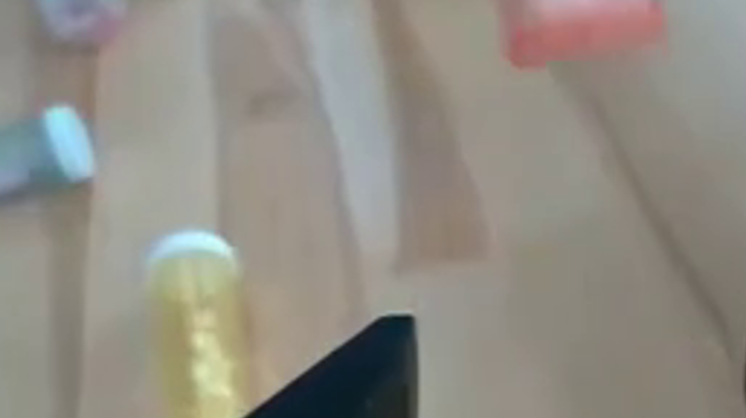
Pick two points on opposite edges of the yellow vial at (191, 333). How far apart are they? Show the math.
Physical size ~ 2.6 cm
Endpoints: (156, 338), (245, 328)
Size in pixels = sqrt((245 - 156)**2 + (338 - 328)**2) = 90 px
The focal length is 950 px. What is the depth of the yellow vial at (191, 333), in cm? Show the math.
Depth = focal length * physical size / size in pixels = 950 * 2.6 / 90 = 27.4 cm
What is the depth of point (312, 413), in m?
0.08
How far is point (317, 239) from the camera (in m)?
0.31
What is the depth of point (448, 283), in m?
0.30
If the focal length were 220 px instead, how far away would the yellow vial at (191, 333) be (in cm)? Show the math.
Depth = focal length * physical size / size in pixels = 220 * 2.6 / 90 = 6.4 cm
